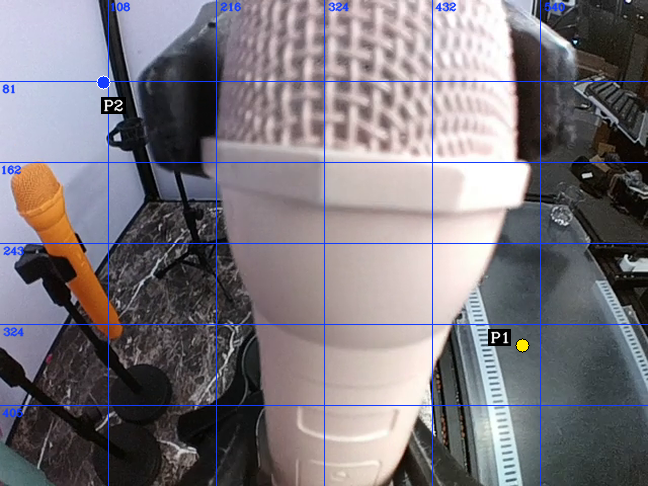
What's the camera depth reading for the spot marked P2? 68.6 cm
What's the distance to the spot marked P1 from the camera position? 52.9 cm
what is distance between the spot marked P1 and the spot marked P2 108.0 cm
